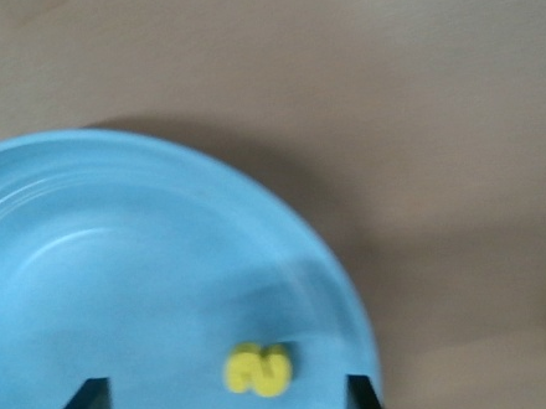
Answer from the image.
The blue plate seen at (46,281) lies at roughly 18.6 cm from the camera.
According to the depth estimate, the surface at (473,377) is 19.4 cm from the camera.
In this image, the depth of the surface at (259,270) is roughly 17.9 cm.
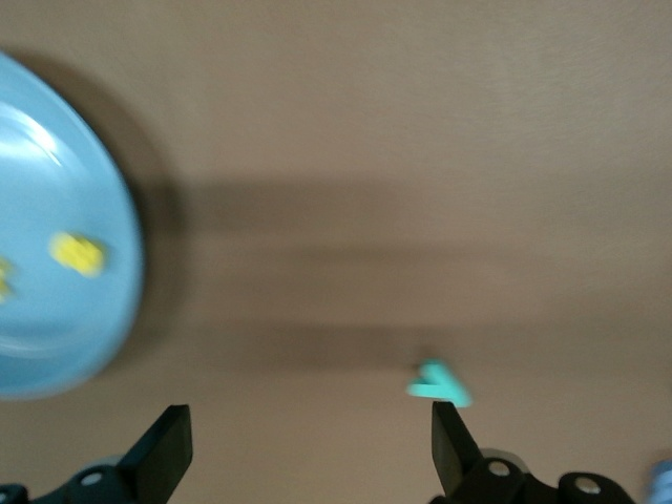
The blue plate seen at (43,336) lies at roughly 25.3 cm from the camera.
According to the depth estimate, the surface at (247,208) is 22.6 cm from the camera.
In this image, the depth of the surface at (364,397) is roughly 25.6 cm.
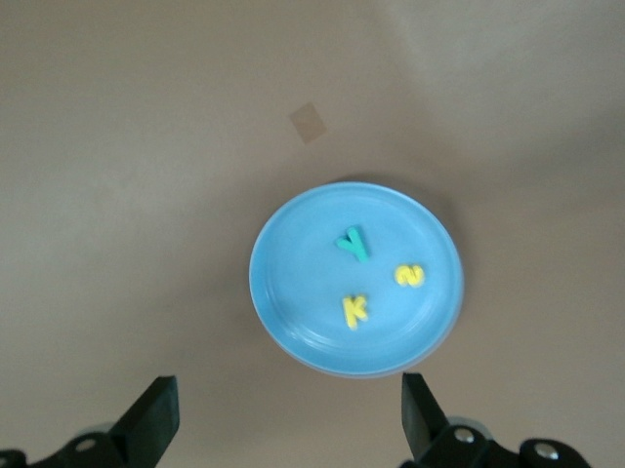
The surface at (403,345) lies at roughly 38.0 cm from the camera.
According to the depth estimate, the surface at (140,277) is 41.1 cm from the camera.
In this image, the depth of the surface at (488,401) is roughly 40.3 cm.
